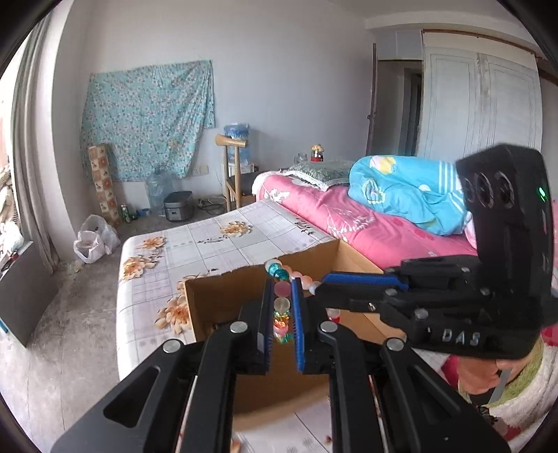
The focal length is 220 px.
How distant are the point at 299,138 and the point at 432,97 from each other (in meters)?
1.937

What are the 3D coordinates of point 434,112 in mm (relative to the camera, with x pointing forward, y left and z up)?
(1872, -1996, 1577)

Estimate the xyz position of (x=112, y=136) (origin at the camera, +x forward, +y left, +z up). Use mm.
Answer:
(1362, 1525, 899)

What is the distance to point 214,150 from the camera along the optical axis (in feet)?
6.409

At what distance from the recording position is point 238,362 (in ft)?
0.227

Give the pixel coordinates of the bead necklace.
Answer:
[282,289]

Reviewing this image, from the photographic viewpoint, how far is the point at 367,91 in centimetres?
239.3

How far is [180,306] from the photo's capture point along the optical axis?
0.397m

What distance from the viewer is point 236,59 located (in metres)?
1.565

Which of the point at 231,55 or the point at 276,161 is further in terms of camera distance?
the point at 276,161

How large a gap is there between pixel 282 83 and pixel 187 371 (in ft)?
8.133

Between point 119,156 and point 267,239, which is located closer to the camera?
point 267,239

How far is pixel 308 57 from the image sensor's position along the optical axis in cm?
182.5

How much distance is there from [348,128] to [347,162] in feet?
6.018

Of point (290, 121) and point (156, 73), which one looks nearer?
point (156, 73)

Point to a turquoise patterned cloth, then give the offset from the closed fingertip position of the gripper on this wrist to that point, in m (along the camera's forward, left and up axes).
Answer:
[146,118], offset (1.341, 1.213, 1.099)

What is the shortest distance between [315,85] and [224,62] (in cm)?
110.0

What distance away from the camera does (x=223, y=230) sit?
67.9 centimetres

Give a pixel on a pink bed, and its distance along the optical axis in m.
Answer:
(348, 216), 0.687 m

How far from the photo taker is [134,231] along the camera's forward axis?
5.073ft
